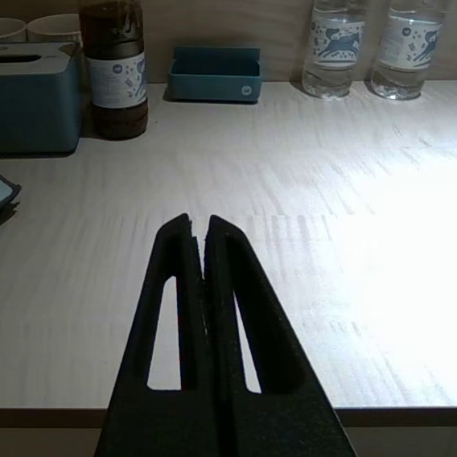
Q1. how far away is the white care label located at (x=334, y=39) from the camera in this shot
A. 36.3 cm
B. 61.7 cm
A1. B.

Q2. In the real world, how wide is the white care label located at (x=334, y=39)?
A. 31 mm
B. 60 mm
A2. B.

